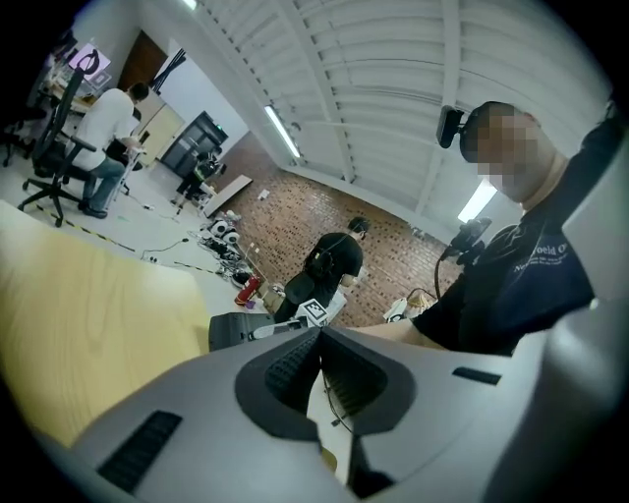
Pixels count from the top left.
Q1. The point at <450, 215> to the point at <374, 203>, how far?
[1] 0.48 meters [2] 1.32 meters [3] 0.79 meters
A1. 2

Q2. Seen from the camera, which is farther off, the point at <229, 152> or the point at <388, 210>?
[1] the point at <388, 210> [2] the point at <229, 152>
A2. 2

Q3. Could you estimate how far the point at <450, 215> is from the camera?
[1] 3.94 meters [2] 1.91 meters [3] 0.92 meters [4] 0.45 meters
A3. 2

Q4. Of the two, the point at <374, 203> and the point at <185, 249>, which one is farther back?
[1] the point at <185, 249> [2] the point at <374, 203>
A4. 2

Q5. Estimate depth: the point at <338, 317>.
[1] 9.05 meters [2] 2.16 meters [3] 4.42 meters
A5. 2

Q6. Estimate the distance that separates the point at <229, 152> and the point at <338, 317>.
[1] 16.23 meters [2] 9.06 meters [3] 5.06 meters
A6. 2

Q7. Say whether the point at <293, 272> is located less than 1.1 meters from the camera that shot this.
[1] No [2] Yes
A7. 1

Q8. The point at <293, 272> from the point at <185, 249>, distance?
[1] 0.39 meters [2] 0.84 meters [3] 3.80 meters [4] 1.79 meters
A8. 4

